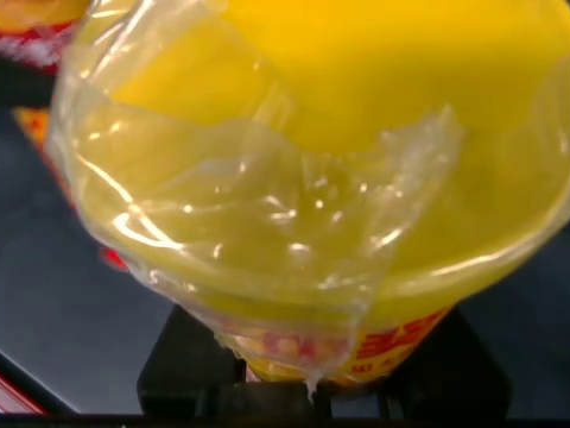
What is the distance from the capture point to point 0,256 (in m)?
0.281

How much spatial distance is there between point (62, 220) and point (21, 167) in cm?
8.2

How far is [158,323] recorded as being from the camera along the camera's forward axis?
25.0 cm

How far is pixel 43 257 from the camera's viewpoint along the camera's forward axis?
0.921 feet

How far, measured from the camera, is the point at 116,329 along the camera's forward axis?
0.815ft

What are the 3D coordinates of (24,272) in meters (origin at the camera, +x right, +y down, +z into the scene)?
(-0.190, 0.043, 0.274)

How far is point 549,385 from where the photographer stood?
0.778 ft

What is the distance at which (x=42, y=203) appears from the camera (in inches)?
12.23

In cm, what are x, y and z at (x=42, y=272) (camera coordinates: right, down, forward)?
(-17.7, 4.3, 27.4)

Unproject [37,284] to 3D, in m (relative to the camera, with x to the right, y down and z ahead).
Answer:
(-0.176, 0.050, 0.268)

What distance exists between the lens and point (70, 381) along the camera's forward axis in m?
0.230

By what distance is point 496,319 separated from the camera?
0.261m

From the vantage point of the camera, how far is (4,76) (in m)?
0.122
